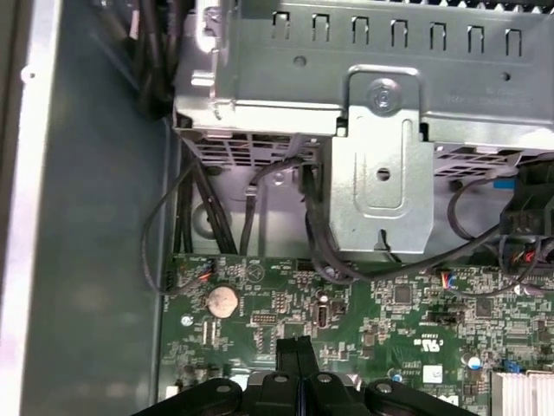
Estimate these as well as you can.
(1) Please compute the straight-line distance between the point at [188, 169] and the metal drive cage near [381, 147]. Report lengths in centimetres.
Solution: The 3D distance between the point at [188, 169] and the metal drive cage near [381, 147] comes to 12.1 centimetres.
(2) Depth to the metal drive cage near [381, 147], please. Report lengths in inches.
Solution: The camera is separated from the metal drive cage near [381, 147] by 6.3 inches.
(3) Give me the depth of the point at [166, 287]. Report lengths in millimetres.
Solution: The estimated depth of the point at [166, 287] from the camera is 225 millimetres.
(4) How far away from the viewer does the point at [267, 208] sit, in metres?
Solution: From the lens, the point at [267, 208] is about 0.252 metres away.
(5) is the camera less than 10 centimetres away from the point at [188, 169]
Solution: no
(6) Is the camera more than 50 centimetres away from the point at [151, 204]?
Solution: no
